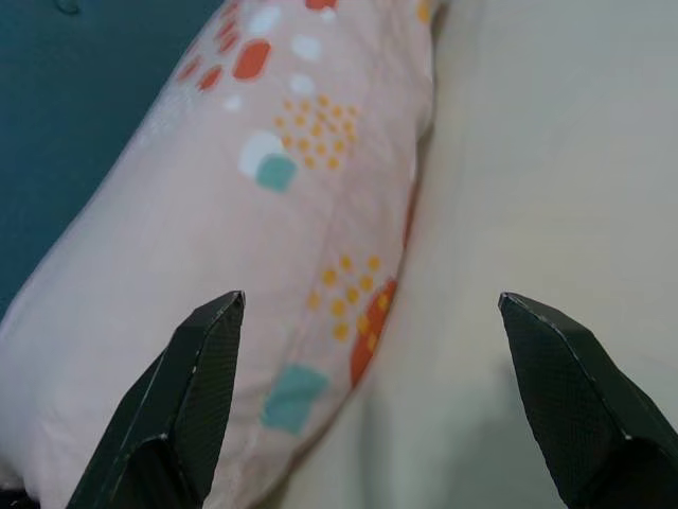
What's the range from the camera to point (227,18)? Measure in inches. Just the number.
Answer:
12.4
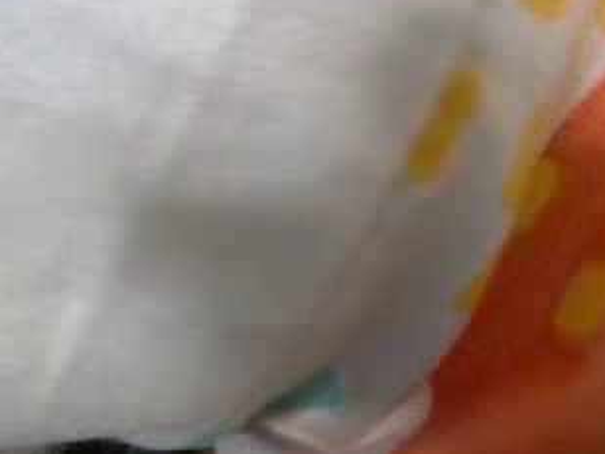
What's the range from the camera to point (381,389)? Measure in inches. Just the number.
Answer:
3.0
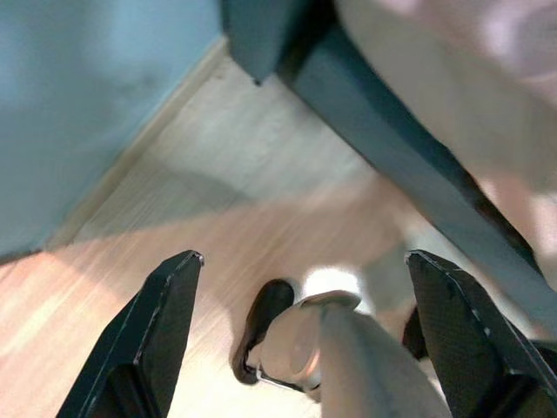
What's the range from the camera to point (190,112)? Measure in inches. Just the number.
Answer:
23.0
